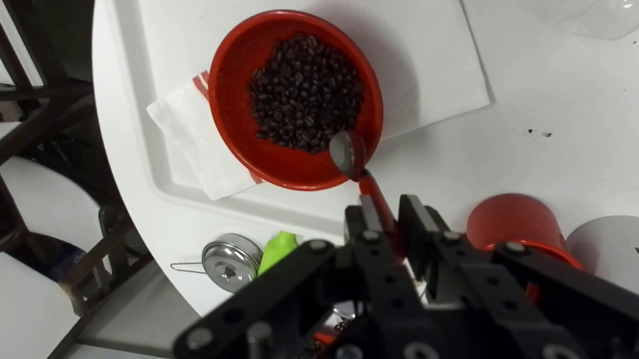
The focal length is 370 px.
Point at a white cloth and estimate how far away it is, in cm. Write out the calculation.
Pixel: (180, 111)
Edge pixels: (176, 90), (229, 195)
Apparent size = √((229 − 176)² + (195 − 90)²) = 118 px
True size ≈ 13.6 cm
Distance from the camera = focal length × true size / apparent size = 370 × 13.6 / 118 = 42.6 cm
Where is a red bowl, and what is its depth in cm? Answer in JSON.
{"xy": [296, 170], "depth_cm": 36.8}
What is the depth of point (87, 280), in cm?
106.7
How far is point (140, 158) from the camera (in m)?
0.461
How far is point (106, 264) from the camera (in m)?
1.223
